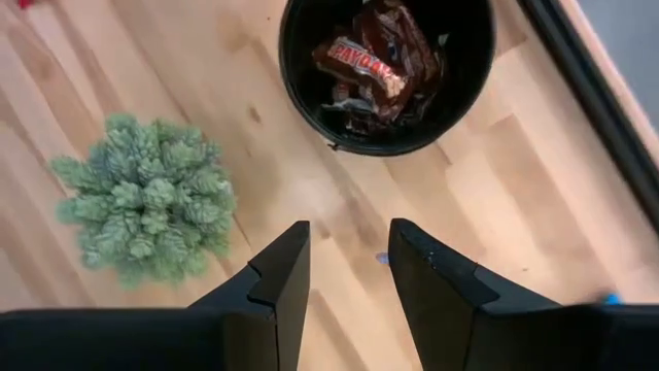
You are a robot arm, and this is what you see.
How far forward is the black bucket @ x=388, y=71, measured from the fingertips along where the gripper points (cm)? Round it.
Roughly 18 cm.
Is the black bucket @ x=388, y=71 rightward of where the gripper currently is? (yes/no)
Yes.
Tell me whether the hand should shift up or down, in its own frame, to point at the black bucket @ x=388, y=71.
Up.
